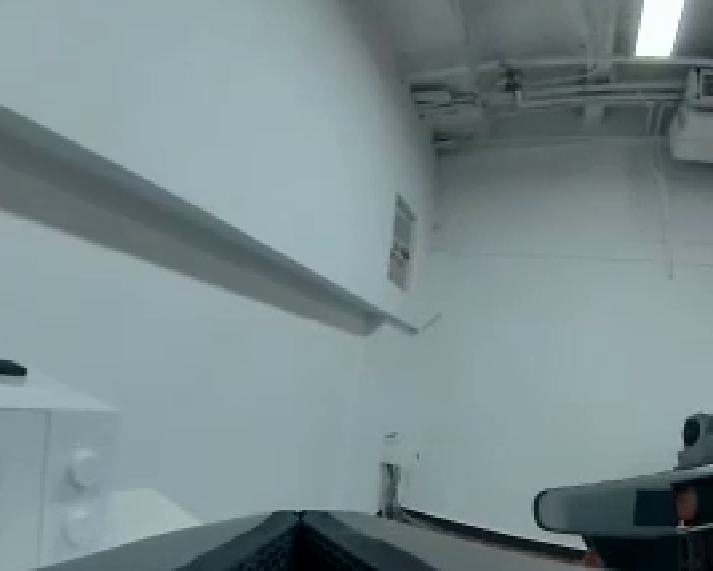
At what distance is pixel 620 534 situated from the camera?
18.0 centimetres

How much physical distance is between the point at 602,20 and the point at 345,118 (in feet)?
5.38

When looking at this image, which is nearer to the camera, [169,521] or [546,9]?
[169,521]

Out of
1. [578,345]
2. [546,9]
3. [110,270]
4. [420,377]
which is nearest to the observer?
[110,270]

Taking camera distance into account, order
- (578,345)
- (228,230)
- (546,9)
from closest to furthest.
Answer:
1. (228,230)
2. (546,9)
3. (578,345)

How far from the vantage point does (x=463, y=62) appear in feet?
8.09

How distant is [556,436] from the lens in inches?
102.76

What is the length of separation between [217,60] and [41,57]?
1.796 ft

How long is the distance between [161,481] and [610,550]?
4.140 ft

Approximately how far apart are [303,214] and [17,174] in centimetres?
98.2

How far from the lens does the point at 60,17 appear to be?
624 millimetres

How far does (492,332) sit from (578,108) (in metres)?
1.90

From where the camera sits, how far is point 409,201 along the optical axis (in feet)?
8.96

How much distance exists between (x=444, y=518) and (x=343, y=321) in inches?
69.94

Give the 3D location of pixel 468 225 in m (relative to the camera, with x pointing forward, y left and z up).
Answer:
(3.197, -0.893, 0.480)

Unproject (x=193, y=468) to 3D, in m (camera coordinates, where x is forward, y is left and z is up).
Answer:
(1.210, 0.544, -0.624)

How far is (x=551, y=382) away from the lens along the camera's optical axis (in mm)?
2712

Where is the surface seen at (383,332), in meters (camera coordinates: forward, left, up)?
(2.675, -0.181, -0.310)

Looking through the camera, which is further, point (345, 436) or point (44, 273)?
point (345, 436)

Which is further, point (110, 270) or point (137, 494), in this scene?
point (110, 270)

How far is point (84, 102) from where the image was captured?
703mm

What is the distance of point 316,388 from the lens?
1969mm

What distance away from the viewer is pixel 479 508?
266.8 cm
